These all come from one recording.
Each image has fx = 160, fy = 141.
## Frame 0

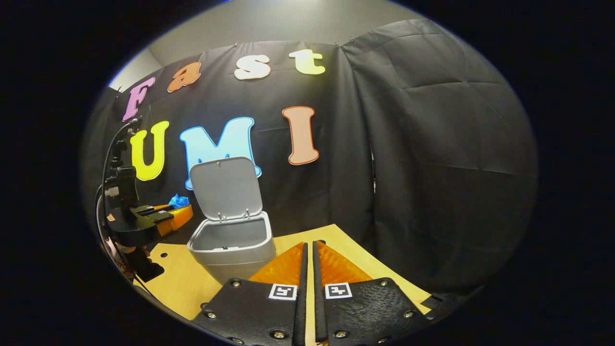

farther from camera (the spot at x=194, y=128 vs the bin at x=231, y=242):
spot at x=194, y=128
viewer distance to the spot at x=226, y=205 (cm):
39.5
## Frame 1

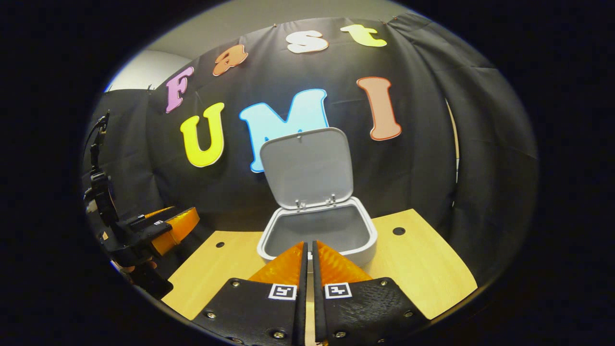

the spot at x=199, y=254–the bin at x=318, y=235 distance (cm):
64.4
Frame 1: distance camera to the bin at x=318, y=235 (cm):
40.9
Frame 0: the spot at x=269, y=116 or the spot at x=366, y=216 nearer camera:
spot at x=269, y=116
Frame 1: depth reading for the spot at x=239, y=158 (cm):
58.3
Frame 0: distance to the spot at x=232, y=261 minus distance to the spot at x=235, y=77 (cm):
-29.0
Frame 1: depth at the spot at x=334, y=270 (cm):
9.1
